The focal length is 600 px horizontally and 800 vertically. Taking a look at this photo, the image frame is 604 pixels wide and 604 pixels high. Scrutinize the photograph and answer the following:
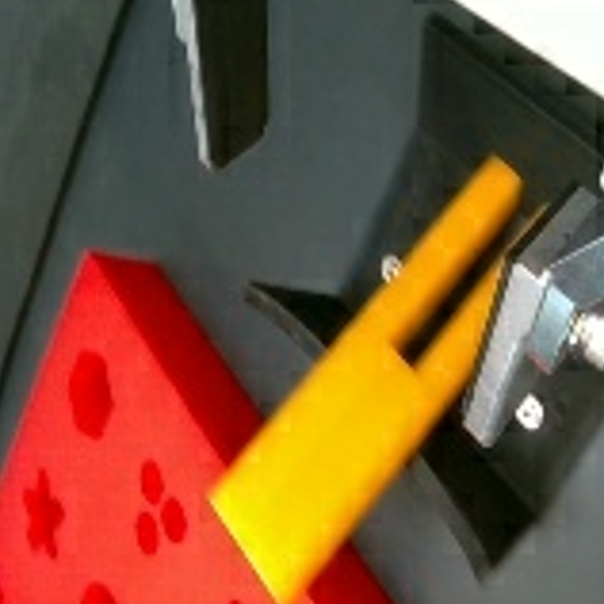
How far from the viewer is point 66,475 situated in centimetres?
33.4

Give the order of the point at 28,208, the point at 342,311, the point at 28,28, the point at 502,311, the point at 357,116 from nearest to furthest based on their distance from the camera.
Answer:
the point at 502,311, the point at 342,311, the point at 357,116, the point at 28,28, the point at 28,208

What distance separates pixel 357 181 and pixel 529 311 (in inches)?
7.72

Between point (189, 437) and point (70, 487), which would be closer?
point (189, 437)

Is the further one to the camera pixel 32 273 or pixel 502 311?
pixel 32 273

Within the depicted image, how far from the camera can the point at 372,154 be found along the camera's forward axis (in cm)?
29.4

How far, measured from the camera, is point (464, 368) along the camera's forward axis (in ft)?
0.692

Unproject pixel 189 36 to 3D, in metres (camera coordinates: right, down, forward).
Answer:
(-0.028, -0.050, 0.155)

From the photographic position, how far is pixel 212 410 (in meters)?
0.296

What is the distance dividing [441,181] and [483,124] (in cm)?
3.0

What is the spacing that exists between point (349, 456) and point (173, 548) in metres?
0.127

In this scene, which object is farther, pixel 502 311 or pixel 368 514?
pixel 368 514

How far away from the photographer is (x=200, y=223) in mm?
353

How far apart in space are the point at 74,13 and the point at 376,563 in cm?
30.5

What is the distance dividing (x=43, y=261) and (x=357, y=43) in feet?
0.854

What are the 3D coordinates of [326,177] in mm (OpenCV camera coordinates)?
(13, -46, 307)

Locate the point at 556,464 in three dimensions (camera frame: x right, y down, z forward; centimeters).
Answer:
(10.2, 4.9, 23.4)

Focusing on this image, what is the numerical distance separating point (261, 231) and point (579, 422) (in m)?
0.175

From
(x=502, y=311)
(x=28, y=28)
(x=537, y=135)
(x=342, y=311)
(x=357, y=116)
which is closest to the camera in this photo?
(x=502, y=311)

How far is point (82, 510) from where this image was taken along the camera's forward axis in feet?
1.068

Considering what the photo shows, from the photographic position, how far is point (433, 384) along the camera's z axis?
0.209m

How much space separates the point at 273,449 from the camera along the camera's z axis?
206mm

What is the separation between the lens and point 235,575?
0.872 feet
